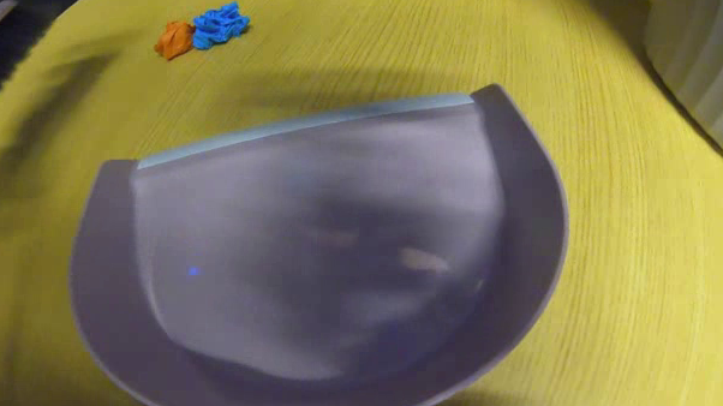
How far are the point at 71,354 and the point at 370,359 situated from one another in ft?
0.56

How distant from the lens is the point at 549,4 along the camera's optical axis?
25.2 cm

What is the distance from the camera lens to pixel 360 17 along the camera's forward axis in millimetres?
254

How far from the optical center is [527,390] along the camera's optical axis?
0.423 feet

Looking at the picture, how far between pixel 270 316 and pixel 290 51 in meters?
0.20

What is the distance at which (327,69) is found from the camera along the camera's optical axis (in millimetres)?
228

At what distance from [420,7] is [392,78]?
0.312 feet

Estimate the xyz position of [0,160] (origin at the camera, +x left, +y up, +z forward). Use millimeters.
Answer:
(346, 67, 252)

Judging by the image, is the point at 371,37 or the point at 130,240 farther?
the point at 371,37

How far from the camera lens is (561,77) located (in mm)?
209

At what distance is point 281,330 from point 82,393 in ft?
0.42

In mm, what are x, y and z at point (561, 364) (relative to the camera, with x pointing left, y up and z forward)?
(-87, -71, 133)

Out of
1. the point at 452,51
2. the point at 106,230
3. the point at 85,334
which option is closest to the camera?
the point at 85,334

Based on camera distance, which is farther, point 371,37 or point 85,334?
point 371,37

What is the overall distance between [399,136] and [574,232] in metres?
0.10

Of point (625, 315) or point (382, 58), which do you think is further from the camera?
point (382, 58)

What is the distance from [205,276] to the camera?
16.5cm

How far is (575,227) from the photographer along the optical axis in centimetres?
16.1

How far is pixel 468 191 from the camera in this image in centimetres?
17.4

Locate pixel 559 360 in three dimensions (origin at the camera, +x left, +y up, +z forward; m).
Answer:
(-0.086, -0.070, 0.133)

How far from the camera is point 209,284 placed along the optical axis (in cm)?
16.3

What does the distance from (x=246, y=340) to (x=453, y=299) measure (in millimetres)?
91

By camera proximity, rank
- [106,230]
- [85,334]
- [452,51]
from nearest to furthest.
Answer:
[85,334]
[106,230]
[452,51]
